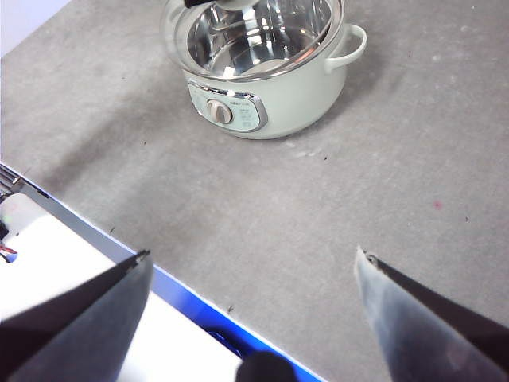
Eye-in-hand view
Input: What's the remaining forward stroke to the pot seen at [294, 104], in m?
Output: 0.370 m ahead.
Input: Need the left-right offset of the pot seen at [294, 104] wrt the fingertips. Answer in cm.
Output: Should be 4.6 cm to the right.
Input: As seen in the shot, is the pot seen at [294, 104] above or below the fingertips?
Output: In the shot, the pot seen at [294, 104] is above the fingertips.
